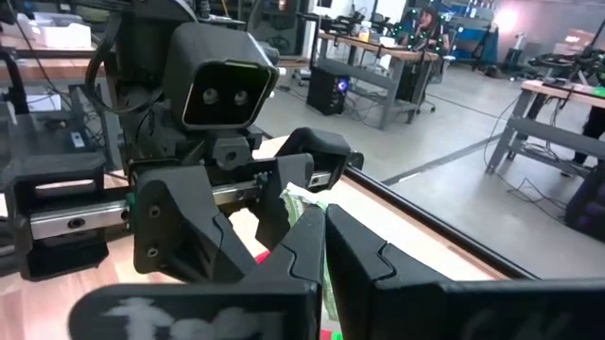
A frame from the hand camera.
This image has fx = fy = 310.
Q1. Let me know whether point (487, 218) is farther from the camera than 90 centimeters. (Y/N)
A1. Y.

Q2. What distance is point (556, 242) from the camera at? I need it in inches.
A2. About 80.7 inches.

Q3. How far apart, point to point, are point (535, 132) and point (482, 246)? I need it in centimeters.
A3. About 276.6 centimeters.

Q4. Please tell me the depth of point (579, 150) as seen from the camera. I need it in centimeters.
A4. About 239.9 centimeters.

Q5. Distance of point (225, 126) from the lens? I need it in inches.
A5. About 6.9 inches.

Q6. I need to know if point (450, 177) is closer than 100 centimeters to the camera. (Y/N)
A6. N.

